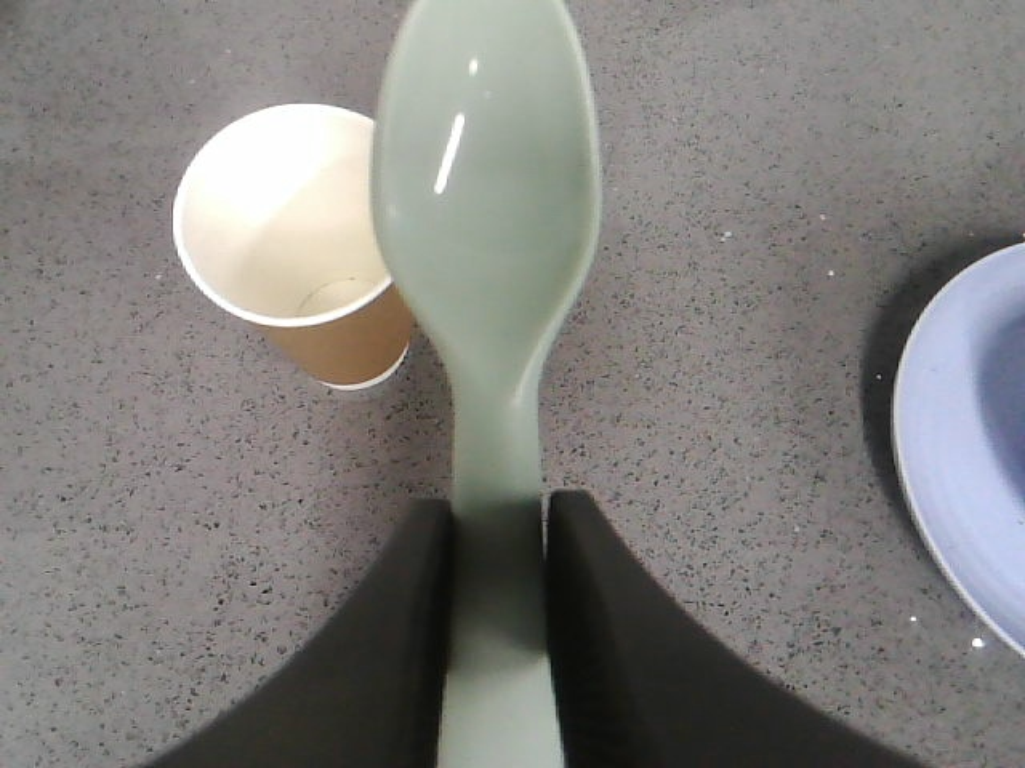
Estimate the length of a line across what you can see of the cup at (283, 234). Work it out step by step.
Actual span ≈ 11.0 cm
Opposite edges: (259, 111), (312, 374)
Apparent span = √((312 − 259)² + (374 − 111)²) = 268 px
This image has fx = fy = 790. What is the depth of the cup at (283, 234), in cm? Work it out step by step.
Depth = focal length × actual span / apparent span = 790 × 11.0 / 268 = 32.4 cm
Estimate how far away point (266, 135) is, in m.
0.288
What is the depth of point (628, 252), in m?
0.420
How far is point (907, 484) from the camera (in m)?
0.358
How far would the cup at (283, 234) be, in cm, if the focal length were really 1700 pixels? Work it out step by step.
Depth = focal length × actual span / apparent span = 1700 × 11.0 / 268 = 69.8 cm
